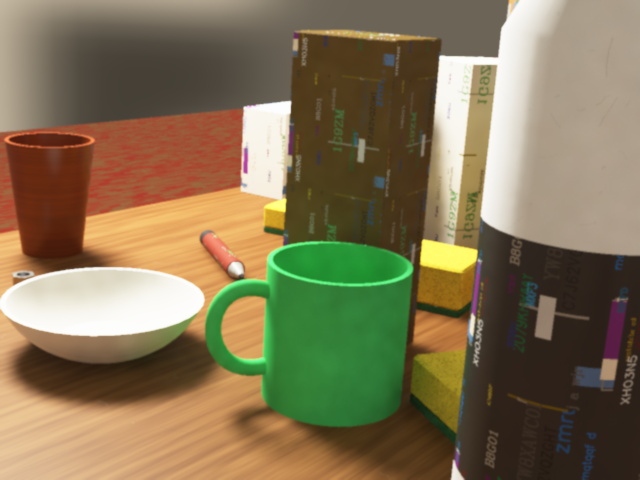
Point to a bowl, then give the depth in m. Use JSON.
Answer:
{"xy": [102, 312], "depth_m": 0.654}

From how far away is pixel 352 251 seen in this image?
0.582m

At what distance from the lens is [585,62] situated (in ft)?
1.065

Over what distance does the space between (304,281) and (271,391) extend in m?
0.078

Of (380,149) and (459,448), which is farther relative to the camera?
(380,149)

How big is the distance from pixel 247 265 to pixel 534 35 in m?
0.503

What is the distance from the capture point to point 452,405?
51.0cm

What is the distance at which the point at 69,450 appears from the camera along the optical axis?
18.91 inches

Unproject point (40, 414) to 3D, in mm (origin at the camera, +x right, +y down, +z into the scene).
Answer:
(-159, 100, 517)

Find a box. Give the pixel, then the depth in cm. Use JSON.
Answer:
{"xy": [361, 142], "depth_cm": 57.1}

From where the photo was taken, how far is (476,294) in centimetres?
38.5

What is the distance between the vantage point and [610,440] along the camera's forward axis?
1.182ft

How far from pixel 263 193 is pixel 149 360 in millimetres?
490

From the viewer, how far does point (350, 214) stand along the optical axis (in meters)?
0.586

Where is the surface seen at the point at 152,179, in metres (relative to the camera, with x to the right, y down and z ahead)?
(-0.827, -0.299, 4.472)

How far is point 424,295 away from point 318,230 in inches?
5.96

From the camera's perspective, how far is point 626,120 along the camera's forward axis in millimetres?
325

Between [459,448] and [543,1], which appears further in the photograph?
[459,448]

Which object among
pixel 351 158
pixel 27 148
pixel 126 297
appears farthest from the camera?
pixel 27 148
